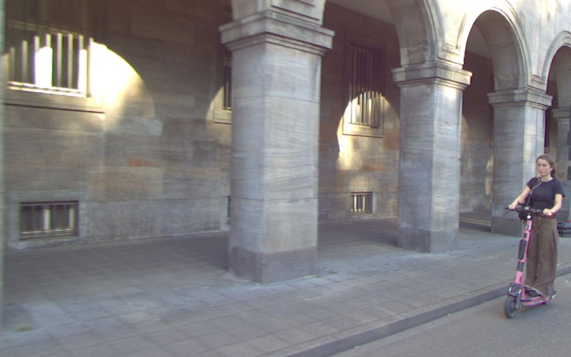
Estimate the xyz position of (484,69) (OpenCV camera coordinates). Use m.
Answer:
(6.54, -3.47, 16.23)

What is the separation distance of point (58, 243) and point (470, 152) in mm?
12445

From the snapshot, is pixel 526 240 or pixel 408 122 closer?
pixel 526 240

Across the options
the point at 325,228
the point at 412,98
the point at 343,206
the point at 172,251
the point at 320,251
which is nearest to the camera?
the point at 172,251

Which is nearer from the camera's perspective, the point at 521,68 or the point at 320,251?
the point at 320,251

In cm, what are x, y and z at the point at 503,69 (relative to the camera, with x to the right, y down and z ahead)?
(486, -235, 1095)

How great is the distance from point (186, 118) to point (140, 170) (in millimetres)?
1260

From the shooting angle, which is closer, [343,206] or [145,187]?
[145,187]

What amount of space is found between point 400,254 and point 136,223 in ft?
14.4

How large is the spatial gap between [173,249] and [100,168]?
1782 millimetres

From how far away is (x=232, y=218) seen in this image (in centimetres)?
643

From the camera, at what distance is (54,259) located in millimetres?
6833

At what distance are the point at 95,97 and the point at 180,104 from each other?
1.49 m

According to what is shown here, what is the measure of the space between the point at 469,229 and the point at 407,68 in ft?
14.7

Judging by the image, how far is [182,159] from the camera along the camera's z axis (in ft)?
29.8

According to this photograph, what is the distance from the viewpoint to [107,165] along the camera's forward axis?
8.23m

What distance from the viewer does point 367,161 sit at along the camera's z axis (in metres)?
12.5

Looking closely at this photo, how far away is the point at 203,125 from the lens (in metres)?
9.36

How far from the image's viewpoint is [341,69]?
11.8m

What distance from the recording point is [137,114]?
27.9 feet

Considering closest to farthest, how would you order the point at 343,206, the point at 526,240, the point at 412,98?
the point at 526,240 → the point at 412,98 → the point at 343,206

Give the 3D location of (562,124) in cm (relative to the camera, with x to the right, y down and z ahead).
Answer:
(769, -145, 1361)

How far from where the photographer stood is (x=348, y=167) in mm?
12023
